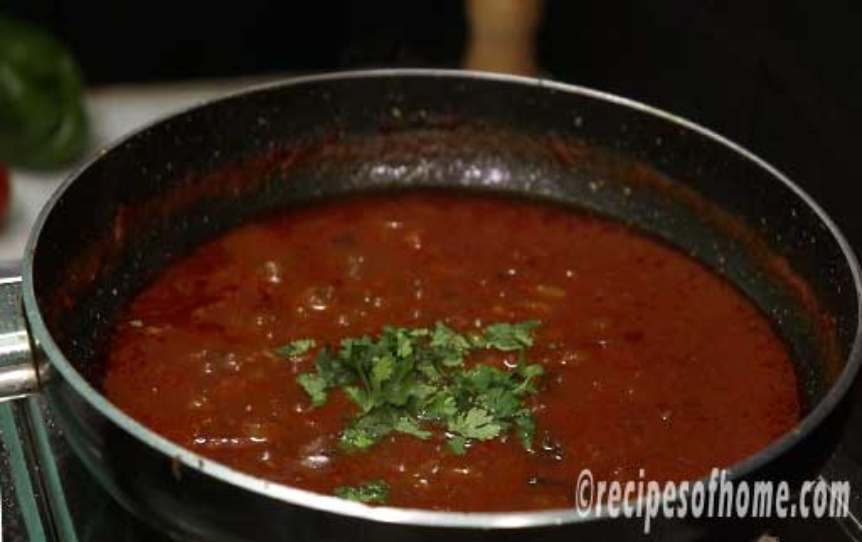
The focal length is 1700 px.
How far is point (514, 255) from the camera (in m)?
0.55
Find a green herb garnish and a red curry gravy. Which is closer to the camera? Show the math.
Green herb garnish: pixel (428, 386), depth ≈ 48.0 cm
Red curry gravy: pixel (458, 273), depth ≈ 54.2 cm
Comparison: 48.0 < 54.2
Closer to the camera: green herb garnish
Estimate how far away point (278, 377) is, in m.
0.49
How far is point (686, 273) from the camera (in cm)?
54.8
